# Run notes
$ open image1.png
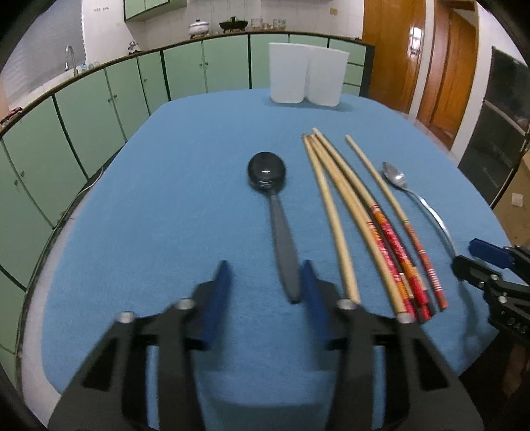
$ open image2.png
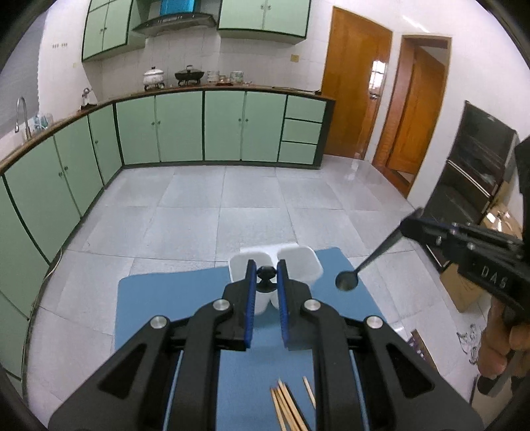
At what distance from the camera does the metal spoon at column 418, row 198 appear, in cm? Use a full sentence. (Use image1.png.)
The metal spoon at column 418, row 198 lies at roughly 17.4 cm from the camera.
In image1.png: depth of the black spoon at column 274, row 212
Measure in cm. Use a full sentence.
Measured from the camera, the black spoon at column 274, row 212 is 15.5 cm away.
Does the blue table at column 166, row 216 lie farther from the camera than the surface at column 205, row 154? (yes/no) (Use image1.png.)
No
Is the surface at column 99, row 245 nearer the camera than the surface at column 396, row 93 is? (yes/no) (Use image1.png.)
Yes
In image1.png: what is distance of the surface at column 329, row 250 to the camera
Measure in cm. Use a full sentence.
Measured from the camera, the surface at column 329, row 250 is 14.0 cm away.
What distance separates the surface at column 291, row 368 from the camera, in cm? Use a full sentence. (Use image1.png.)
The distance from the camera to the surface at column 291, row 368 comes out to 8.9 cm.
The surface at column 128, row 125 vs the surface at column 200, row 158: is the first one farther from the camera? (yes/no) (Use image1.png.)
Yes
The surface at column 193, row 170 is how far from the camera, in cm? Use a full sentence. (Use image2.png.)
The photo places the surface at column 193, row 170 at a depth of 184.5 cm.
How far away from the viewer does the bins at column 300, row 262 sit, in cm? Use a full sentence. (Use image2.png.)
Measured from the camera, the bins at column 300, row 262 are 35.2 cm away.
